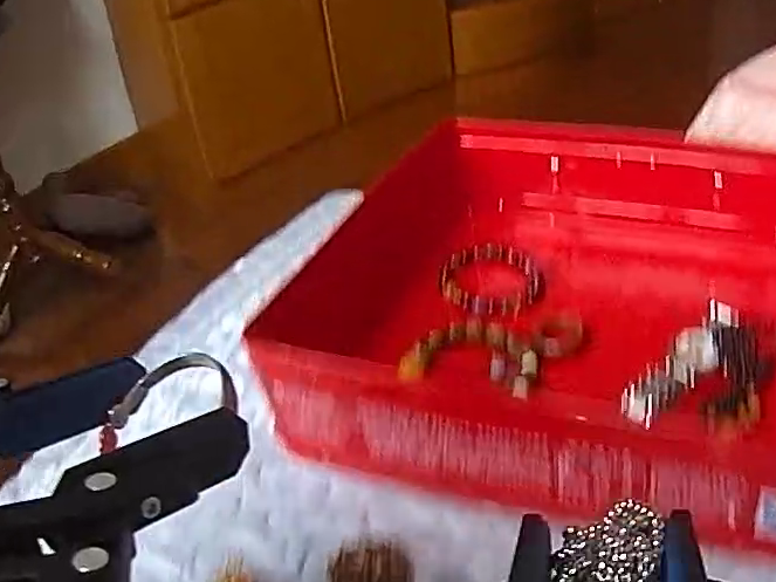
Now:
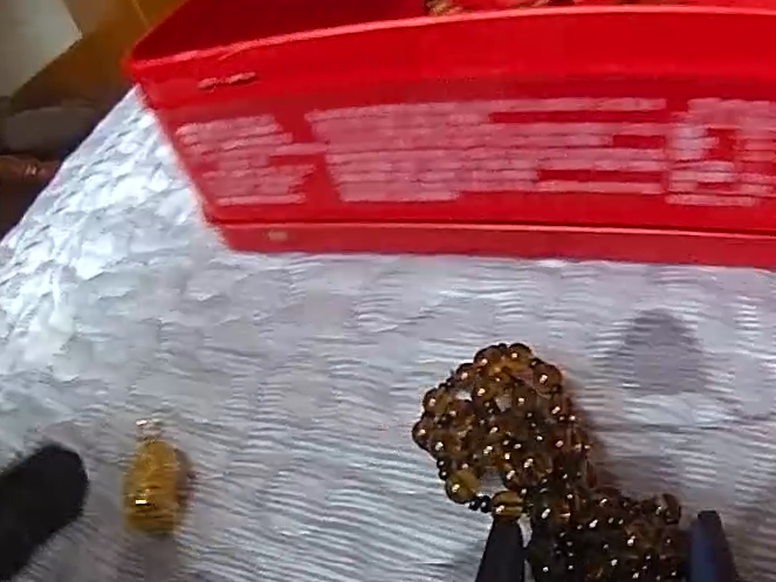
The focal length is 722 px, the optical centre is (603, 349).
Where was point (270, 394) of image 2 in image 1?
[312, 559]
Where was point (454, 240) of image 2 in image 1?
[433, 486]
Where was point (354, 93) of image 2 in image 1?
[384, 403]
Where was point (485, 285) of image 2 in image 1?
[447, 516]
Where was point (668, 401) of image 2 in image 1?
out of view
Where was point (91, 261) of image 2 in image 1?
hidden
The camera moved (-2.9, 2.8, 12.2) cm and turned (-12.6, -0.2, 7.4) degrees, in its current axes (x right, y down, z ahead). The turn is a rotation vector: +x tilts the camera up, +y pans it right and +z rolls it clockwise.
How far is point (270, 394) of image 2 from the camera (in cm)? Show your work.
In image 1: (312, 559)
Lens distortion: too large to triangulate
Estimated depth ≈ 16.4 cm
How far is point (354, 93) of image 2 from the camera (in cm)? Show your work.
In image 1: (384, 403)
Lens distortion: too large to triangulate
Estimated depth ≈ 14.2 cm
